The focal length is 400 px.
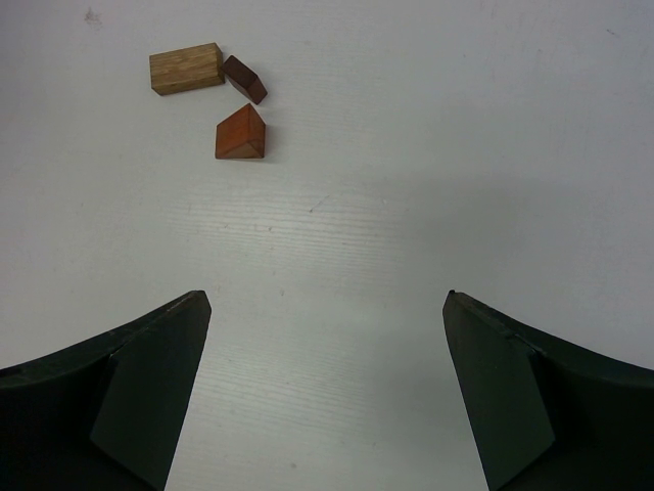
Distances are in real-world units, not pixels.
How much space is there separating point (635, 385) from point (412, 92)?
0.29 meters

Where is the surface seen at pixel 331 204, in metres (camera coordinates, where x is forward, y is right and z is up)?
(0.316, 0.006, 0.031)

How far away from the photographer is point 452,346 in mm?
138

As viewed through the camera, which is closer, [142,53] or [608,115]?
[608,115]

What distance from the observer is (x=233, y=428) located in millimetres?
308

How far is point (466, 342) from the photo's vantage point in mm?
123

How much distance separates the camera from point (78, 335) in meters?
0.33

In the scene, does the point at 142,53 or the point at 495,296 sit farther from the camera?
the point at 142,53

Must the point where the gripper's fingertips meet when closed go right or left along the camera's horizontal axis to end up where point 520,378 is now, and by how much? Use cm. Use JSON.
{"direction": "right", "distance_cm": 4.4}

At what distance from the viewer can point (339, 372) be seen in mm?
303

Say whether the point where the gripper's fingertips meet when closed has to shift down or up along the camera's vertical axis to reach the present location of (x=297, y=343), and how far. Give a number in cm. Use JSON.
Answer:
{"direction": "down", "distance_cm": 5.5}

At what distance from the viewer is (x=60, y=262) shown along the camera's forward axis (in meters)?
0.34

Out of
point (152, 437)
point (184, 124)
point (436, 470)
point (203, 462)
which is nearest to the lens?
point (152, 437)

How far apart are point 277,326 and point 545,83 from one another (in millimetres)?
277

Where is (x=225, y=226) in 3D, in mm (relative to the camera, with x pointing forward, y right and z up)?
(325, -79, 14)

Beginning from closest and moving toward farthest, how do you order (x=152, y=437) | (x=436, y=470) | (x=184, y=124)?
(x=152, y=437) → (x=436, y=470) → (x=184, y=124)

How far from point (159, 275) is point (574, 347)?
0.30 meters

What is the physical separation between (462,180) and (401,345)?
132 millimetres

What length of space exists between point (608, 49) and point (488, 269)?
19.0cm

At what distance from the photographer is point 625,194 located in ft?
0.95

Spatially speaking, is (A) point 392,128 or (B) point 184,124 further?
(B) point 184,124

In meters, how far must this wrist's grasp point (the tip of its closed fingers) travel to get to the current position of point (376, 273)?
0.16

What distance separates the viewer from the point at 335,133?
32.1 cm

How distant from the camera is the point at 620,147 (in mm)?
292

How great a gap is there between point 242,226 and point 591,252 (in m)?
0.26

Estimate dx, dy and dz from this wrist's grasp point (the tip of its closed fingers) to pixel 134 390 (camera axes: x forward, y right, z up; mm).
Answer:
(-55, -45, -14)

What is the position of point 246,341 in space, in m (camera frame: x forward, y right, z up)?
(0.314, -0.060, -0.076)
